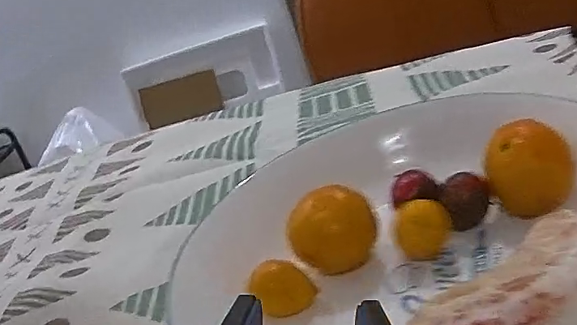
<question>Is the small orange @ (x=423, y=228) too wide to be grasped by fingers that can open only to 54 mm?</question>
<answer>nope</answer>
<question>Would moving the small orange @ (x=423, y=228) left or right bring it to the horizontal centre of the image?</question>
<answer>left</answer>
